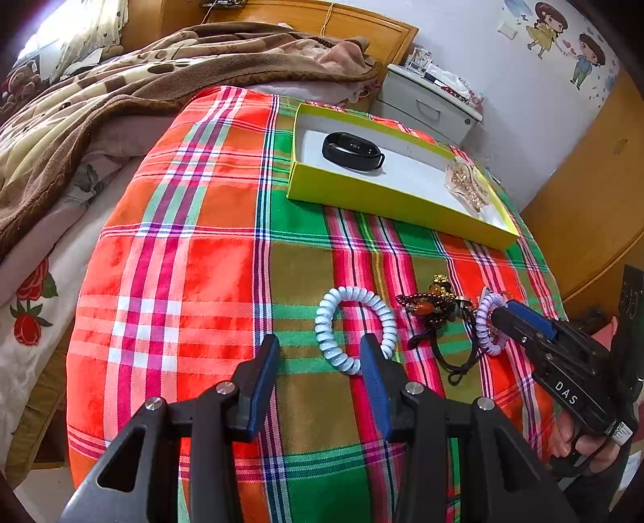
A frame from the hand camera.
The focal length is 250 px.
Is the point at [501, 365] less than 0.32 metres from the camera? Yep.
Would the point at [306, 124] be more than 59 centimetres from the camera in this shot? Nope.
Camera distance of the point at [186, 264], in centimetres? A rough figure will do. 13 centimetres.
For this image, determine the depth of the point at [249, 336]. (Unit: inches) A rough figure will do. 5 inches.
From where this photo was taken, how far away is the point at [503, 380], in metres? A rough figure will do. 0.15 metres.
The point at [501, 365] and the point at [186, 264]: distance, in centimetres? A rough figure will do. 25 centimetres.
